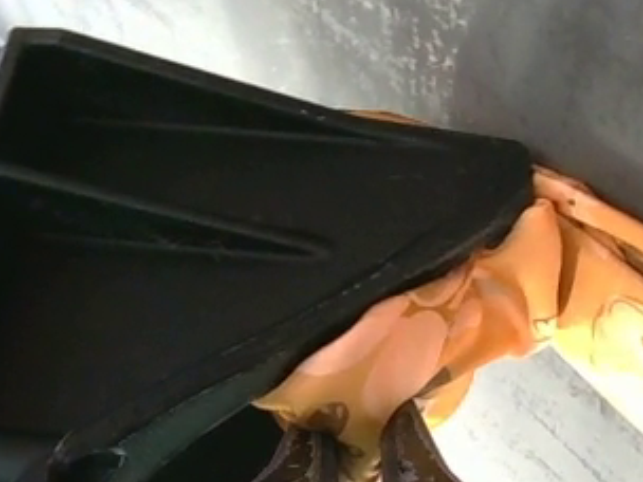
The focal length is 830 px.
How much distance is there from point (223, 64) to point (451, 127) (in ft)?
0.320

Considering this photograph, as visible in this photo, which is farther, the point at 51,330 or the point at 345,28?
the point at 345,28

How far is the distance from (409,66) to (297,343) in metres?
0.059

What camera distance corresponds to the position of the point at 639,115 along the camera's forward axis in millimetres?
108

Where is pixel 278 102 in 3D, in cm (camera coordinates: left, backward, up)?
(0.7, -13.7, 2.2)

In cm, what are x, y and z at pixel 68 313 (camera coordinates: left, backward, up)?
(3.6, -12.2, -1.1)

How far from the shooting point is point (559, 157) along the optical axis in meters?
0.129

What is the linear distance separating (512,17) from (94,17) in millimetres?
231

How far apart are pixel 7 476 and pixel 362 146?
0.072m

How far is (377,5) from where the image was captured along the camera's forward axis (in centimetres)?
14.6

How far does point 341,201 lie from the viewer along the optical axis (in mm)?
131

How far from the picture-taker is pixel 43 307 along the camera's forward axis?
4.81 inches

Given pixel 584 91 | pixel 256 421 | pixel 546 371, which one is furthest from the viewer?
pixel 546 371

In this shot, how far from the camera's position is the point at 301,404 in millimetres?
122

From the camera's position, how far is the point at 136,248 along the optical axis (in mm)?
128

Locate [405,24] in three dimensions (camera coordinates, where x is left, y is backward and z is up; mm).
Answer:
(-14, -143, 37)

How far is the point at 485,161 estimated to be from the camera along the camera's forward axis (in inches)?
5.25

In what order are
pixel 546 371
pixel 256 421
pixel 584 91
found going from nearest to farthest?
1. pixel 584 91
2. pixel 256 421
3. pixel 546 371

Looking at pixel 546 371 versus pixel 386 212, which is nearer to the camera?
pixel 386 212

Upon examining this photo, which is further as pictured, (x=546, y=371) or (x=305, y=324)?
(x=546, y=371)

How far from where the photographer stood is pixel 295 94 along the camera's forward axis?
7.99 inches

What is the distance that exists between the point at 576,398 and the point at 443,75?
8.0cm
